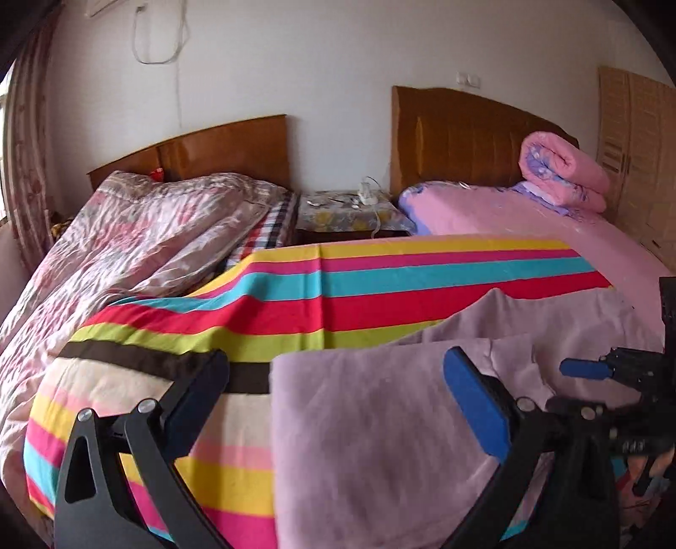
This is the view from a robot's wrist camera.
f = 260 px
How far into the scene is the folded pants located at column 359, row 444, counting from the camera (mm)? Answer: 163 millimeters
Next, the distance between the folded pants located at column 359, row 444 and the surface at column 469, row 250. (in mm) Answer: 437 millimeters
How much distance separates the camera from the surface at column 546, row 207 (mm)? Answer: 1072 millimeters
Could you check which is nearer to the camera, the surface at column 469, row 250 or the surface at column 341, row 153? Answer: The surface at column 469, row 250
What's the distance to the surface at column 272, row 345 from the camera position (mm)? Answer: 303 millimeters
